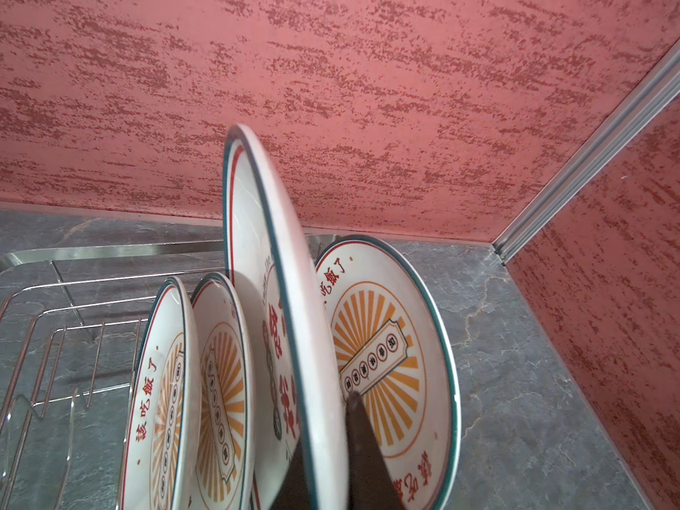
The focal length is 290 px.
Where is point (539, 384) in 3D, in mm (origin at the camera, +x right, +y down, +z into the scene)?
(278, 170, 414)

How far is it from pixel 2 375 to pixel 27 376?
0.019 meters

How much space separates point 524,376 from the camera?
0.417m

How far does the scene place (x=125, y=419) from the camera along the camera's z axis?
262 millimetres

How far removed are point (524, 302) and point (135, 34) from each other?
636mm

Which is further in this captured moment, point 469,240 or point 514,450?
point 469,240

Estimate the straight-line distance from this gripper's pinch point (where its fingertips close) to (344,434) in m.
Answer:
0.035

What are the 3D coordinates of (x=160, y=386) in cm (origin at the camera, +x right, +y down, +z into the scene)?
(-14.5, 9.9, 22.9)

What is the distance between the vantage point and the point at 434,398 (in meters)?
0.174

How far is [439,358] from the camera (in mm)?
164

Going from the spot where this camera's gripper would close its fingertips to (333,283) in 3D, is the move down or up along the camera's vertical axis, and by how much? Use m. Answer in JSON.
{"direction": "up", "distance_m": 0.023}

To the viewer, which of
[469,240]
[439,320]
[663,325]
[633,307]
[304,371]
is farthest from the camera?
[469,240]

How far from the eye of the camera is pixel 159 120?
1.080 ft

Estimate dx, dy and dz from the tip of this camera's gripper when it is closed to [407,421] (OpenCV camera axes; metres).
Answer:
(0.050, 0.058, 0.105)

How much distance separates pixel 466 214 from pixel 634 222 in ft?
0.745

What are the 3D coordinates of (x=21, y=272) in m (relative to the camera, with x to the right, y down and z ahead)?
(-0.362, 0.018, 0.314)

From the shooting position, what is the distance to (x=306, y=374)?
0.061m

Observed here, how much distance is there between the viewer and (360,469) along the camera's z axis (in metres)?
0.063

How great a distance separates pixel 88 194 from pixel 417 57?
0.466 meters

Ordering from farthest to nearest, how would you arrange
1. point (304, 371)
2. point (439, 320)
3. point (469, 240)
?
point (469, 240) > point (439, 320) > point (304, 371)

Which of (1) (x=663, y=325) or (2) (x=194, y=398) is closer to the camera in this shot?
(2) (x=194, y=398)

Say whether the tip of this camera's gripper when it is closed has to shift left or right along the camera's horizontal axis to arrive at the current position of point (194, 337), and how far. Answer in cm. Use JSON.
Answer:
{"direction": "left", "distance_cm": 7.3}

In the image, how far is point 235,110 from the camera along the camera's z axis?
1.096 feet

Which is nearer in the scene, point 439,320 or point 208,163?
point 439,320

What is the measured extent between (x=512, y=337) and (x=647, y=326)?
0.170 meters

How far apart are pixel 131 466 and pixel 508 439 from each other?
0.392m

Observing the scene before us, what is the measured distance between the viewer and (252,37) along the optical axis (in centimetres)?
28.3
